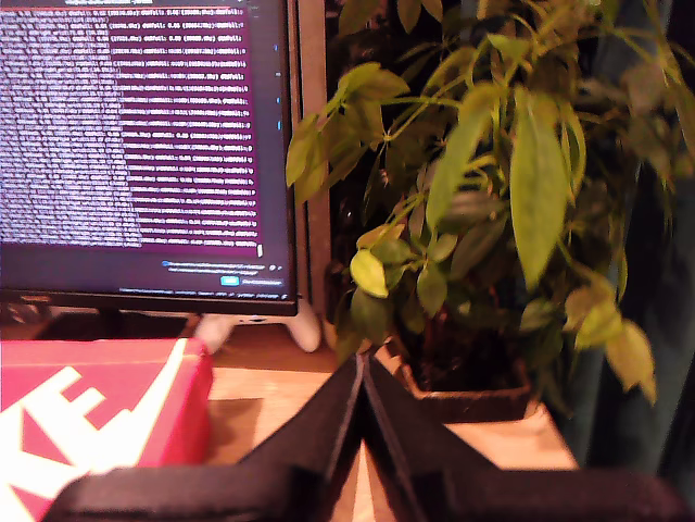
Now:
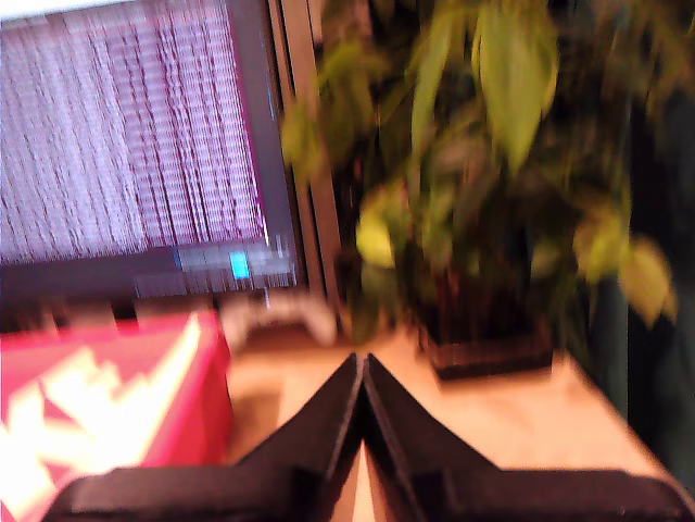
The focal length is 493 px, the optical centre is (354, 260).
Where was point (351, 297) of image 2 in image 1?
[338, 315]
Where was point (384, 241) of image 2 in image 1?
[379, 272]
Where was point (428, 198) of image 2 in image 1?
[429, 237]
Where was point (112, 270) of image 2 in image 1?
[97, 267]
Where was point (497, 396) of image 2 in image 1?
[471, 431]
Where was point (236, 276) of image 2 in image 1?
[223, 283]
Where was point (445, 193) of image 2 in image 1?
[447, 235]
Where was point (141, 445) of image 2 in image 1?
hidden
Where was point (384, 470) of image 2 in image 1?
on the gripper
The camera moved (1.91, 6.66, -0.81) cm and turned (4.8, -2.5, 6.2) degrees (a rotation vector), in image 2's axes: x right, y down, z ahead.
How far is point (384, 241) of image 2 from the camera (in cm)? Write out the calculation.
Match in image 1: (379, 272)
Lens distortion: small
Corrected for the turn = (379, 272) rotated by (-4.8, 2.5, -6.2) degrees = (404, 310)
Disparity in y = 310 - 241 = 69 px
Pixels from centre = 310 - 260 = 50 px
Depth = (focal length * move down - pixels from centre * move ahead) / disparity = (493 * 6.66 - 50 * (-0.81)) / 69 = (3283.38 - (-40.5)) / 69 = 3323.88 / 69 = 48.2 cm
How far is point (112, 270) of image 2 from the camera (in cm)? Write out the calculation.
Match in image 1: (97, 267)
Lens distortion: small
Corrected for the turn = (97, 267) rotated by (-4.8, 2.5, -6.2) degrees = (126, 334)
Disparity in y = 334 - 270 = 64 px
Pixels from centre = 334 - 260 = 74 px
Depth = (focal length * move down - pixels from centre * move ahead) / disparity = (493 * 6.66 - 74 * (-0.81)) / 64 = (3283.38 - (-59.94)) / 64 = 3343.32 / 64 = 52.2 cm
